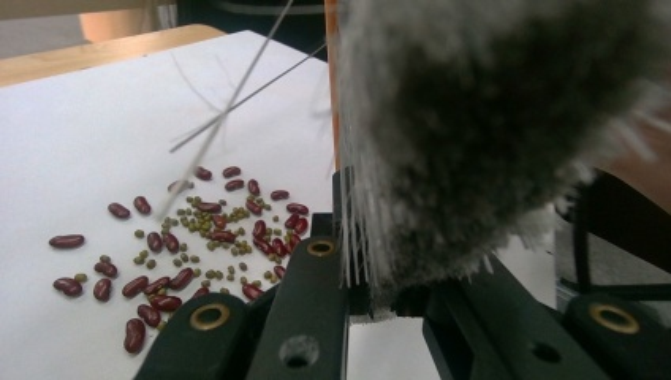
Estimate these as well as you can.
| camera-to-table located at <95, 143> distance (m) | 0.285 |
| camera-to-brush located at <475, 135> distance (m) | 0.047 |
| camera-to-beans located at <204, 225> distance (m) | 0.238 |
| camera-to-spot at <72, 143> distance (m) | 0.279 |
